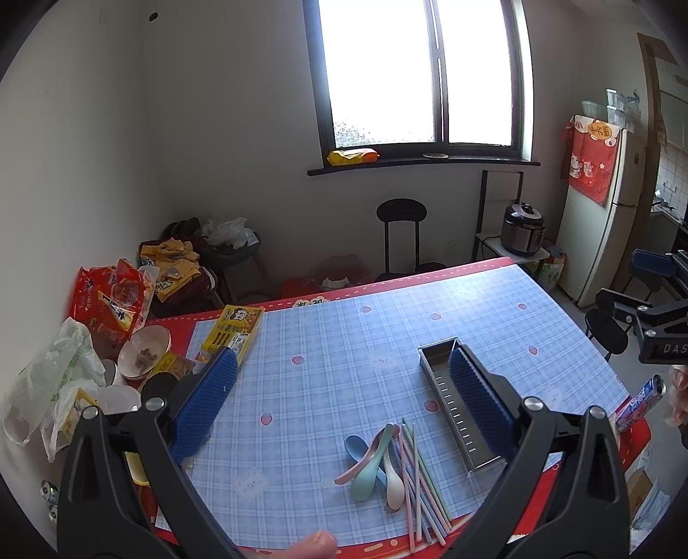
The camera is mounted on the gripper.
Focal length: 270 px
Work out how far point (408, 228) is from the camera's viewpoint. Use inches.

around 57.2 inches

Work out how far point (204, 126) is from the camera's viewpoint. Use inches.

around 39.4 inches

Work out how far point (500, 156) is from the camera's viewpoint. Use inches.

around 55.5 inches

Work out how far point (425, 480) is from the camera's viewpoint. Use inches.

around 12.7 inches

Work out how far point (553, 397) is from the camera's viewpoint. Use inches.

around 15.1 inches

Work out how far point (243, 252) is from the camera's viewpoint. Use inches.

around 44.4 inches

